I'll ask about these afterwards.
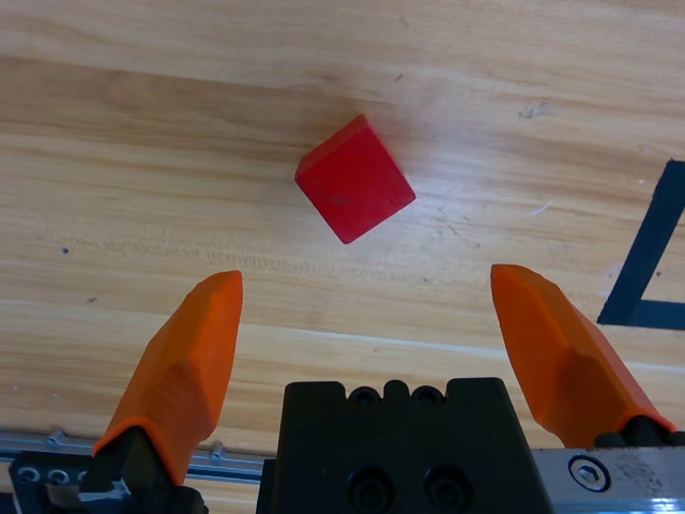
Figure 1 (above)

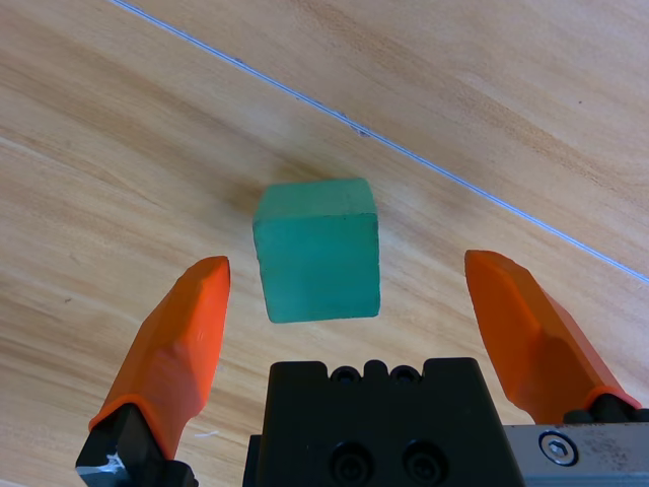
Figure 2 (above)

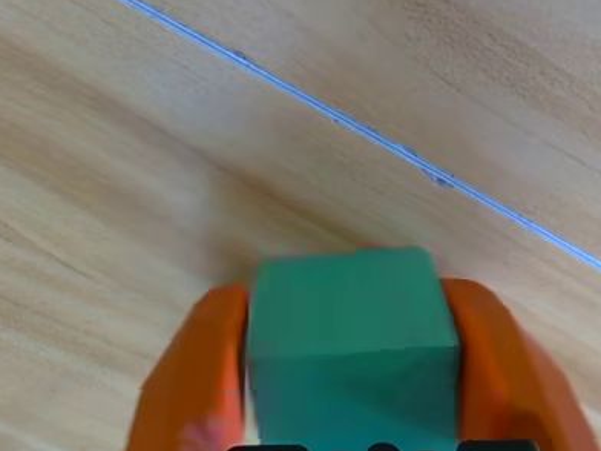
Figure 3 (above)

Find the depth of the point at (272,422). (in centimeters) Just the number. 12.0
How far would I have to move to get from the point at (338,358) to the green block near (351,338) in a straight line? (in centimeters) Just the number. 0.5
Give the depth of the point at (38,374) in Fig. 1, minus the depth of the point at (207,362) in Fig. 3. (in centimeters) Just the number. 17.4
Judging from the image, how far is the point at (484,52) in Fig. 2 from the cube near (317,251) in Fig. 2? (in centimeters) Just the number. 9.4
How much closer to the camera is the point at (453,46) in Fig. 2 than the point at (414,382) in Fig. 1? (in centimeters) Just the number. 14.2
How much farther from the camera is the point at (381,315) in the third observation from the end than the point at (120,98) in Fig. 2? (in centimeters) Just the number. 11.1
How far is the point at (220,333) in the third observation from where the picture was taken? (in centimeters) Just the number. 11.6
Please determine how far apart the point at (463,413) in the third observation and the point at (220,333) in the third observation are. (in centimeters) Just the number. 5.0
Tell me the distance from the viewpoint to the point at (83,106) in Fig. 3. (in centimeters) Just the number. 13.4
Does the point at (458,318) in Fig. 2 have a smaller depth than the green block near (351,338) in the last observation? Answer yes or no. no
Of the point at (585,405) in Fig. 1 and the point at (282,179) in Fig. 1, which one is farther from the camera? point at (282,179) in Fig. 1
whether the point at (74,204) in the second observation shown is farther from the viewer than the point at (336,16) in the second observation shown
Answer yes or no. yes
